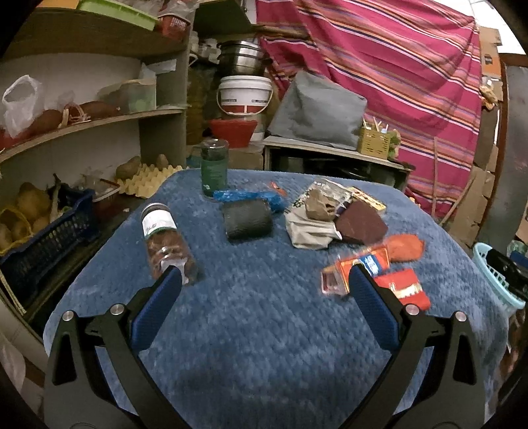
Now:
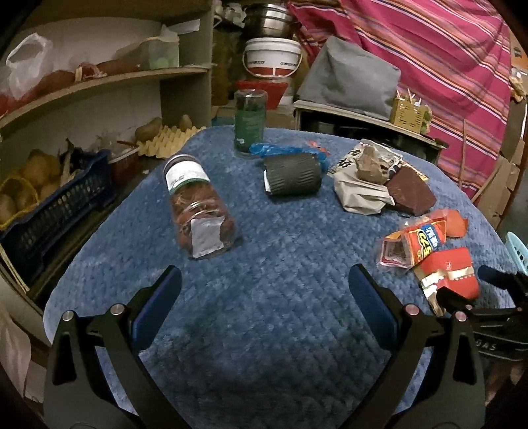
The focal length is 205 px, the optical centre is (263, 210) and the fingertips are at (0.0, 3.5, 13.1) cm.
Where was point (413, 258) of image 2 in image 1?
[347, 286]
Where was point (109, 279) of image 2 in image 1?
[100, 304]
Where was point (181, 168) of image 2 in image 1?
[154, 216]
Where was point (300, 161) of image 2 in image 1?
[253, 208]
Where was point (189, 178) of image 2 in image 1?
[160, 226]
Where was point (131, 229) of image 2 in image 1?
[116, 264]
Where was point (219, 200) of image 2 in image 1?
[184, 245]
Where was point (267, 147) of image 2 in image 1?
[227, 194]
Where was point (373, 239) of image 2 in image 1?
[317, 271]
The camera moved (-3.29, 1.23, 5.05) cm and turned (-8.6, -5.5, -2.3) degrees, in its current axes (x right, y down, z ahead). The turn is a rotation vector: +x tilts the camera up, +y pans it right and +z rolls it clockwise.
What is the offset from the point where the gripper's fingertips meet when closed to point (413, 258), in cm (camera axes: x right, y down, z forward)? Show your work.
Same point in image 1: (347, 286)
Lens distortion: too large to triangulate
Depth by eye ~ 15.3 cm
Right of the camera ~ 14.3 cm
Down from the camera ~ 4.7 cm
Offset = (right, down, depth) - fingertips = (14.3, 4.7, 15.3) - (0.0, 3.5, 13.1) = (14.3, 1.2, 2.2) cm
Would closing now pinch that exact spot? no
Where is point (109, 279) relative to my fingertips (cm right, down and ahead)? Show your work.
Same point in image 1: (100, 304)
Lens distortion: too large to triangulate
Depth by eye ~ 14.3 cm
Right of the camera ~ -14.5 cm
Down from the camera ~ 6.5 cm
Offset = (right, down, depth) - fingertips = (-14.5, 6.5, 14.3) - (0.0, 3.5, 13.1) = (-14.5, 3.0, 1.2) cm
Would closing now pinch that exact spot? no
